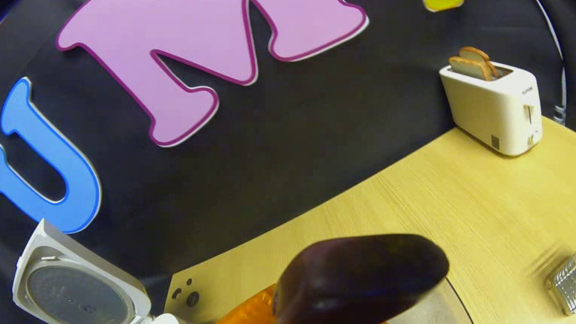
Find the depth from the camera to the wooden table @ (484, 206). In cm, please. Looks like 30.4 cm.
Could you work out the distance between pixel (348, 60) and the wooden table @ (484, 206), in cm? approx 35.2 cm
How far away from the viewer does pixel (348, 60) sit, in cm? Estimated at 33.7 cm.
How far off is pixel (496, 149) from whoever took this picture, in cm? About 34.9 cm from the camera.
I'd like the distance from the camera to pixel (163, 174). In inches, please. Looks like 14.3 in.
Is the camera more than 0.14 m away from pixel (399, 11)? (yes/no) yes
